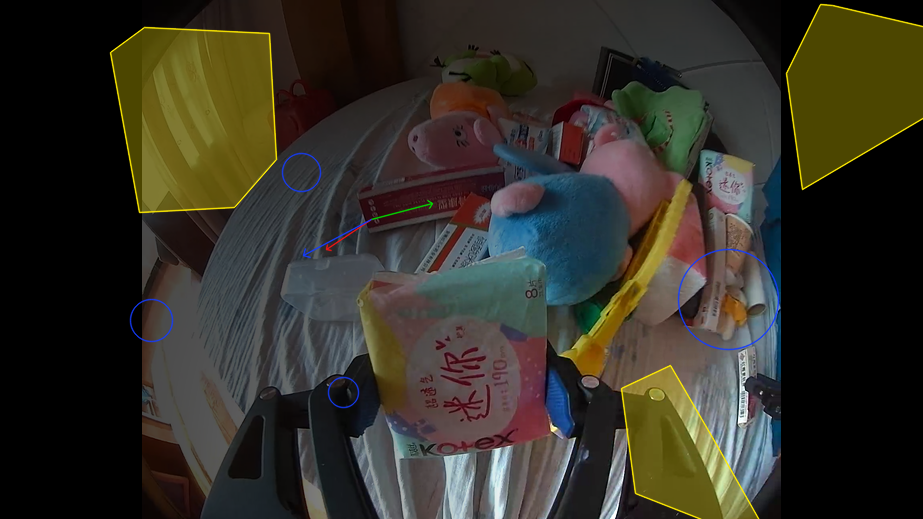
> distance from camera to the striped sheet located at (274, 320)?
19.5 cm.
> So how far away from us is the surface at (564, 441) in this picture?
14.0 cm.
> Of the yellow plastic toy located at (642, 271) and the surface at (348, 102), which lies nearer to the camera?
The yellow plastic toy located at (642, 271).
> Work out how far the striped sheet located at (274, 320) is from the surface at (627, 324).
34.6 cm.
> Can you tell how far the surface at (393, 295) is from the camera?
8.4 cm.
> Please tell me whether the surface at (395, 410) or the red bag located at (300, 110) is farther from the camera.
The red bag located at (300, 110).
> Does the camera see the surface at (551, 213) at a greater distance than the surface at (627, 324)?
No.
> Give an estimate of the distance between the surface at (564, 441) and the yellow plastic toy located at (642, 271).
13.4 cm.
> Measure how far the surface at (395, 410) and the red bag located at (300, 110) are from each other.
75.2 cm.
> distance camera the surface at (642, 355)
16.9 cm.
